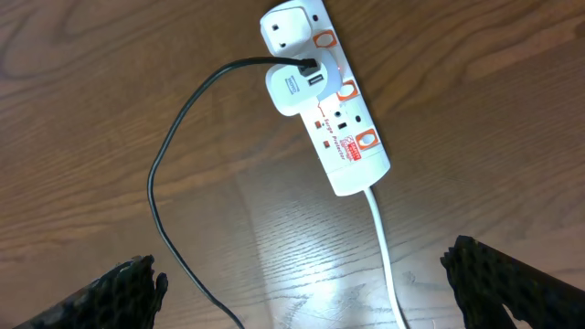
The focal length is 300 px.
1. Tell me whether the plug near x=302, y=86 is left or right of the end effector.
right
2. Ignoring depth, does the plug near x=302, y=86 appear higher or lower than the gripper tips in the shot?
higher
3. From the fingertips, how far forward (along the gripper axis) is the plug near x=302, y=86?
about 208 mm
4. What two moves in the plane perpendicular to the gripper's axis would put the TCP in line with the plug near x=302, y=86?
right 10 mm, up 22 mm
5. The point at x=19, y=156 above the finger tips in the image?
yes
